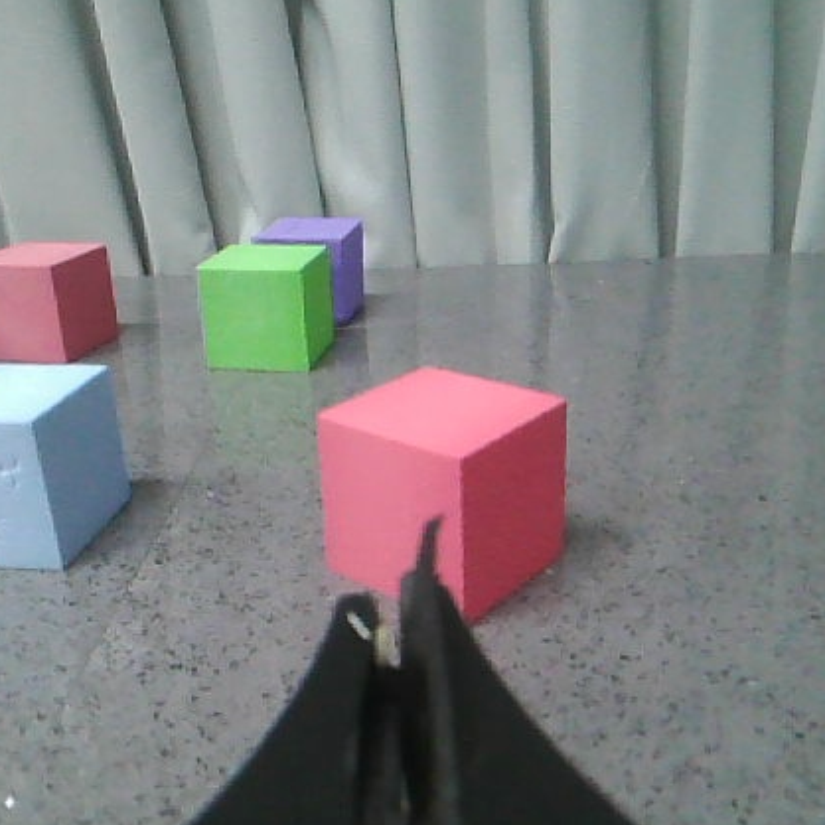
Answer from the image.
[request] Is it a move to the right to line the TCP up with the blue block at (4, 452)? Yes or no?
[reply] No
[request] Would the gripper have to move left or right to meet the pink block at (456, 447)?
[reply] Right
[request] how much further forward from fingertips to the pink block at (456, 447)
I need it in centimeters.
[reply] 17.1 centimeters
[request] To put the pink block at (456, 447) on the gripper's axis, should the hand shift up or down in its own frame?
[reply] Down
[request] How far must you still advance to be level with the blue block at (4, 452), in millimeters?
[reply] 219 millimeters
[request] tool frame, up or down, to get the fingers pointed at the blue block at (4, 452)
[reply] Down
